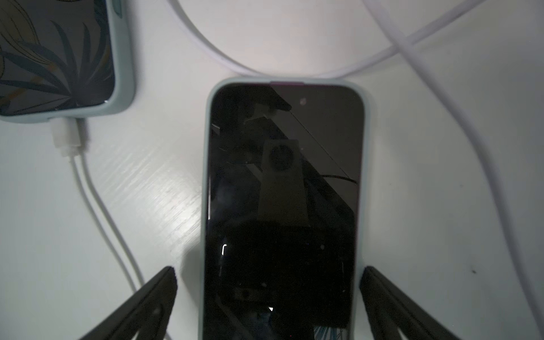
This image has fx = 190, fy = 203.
tip-to-phone at (284, 148) offset (mm): right: 7, then up: 56, then forward: 20
